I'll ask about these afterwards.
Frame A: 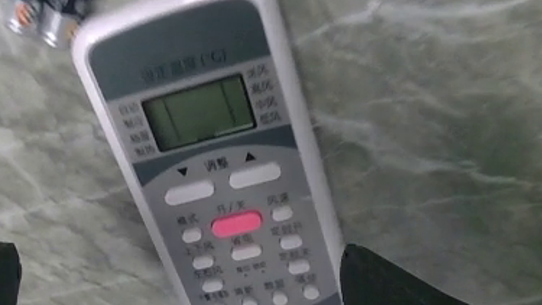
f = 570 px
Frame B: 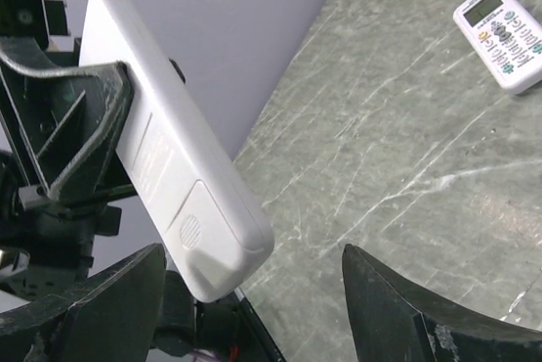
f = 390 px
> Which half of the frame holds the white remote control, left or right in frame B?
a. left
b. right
b
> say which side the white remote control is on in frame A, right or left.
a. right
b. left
b
